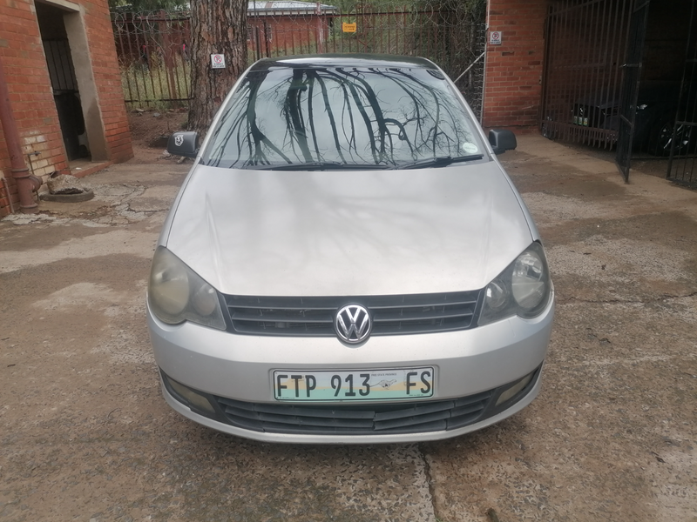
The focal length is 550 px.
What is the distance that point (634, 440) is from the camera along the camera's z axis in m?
2.27

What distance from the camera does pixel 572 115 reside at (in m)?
9.27

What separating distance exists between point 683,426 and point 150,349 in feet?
8.81

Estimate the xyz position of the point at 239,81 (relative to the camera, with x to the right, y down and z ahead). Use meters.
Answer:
(-0.67, -1.11, 3.37)

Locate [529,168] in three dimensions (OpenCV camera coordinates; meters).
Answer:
(2.67, -1.37, 8.05)

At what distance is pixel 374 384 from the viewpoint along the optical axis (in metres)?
1.83

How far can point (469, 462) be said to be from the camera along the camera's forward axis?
2164 mm

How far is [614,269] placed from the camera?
414 centimetres

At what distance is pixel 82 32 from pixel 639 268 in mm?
7988

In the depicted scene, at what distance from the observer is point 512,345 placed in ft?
6.26

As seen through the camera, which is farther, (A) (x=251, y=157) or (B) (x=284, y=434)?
(A) (x=251, y=157)

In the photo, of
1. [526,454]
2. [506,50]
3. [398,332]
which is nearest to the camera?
[398,332]

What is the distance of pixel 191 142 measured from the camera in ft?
11.0

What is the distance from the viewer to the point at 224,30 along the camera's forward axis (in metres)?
8.27

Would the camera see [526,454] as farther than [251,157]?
No

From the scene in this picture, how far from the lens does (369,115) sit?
299 cm

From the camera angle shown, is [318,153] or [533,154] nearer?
[318,153]

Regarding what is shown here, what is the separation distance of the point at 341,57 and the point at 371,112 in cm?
62

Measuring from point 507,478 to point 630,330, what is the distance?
1.59m

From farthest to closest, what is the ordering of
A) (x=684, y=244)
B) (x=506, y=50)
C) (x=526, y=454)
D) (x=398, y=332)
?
(x=506, y=50) > (x=684, y=244) > (x=526, y=454) > (x=398, y=332)

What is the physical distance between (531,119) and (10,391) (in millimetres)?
9952

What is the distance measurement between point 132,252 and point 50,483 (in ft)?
9.69

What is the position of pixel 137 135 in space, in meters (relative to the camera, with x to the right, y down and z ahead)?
(-4.49, -2.68, 11.59)
